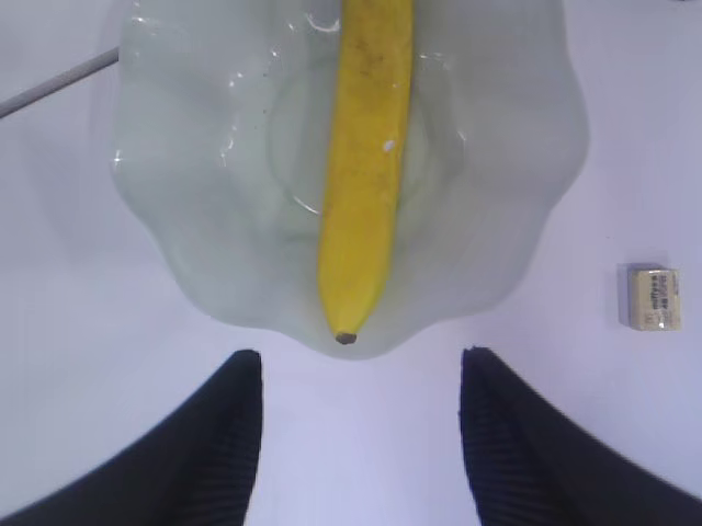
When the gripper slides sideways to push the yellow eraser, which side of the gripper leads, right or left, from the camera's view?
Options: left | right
right
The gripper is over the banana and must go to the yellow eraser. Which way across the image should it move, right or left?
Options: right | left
right
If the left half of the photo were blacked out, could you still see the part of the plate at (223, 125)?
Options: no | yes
no
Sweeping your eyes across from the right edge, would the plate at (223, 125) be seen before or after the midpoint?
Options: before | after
after
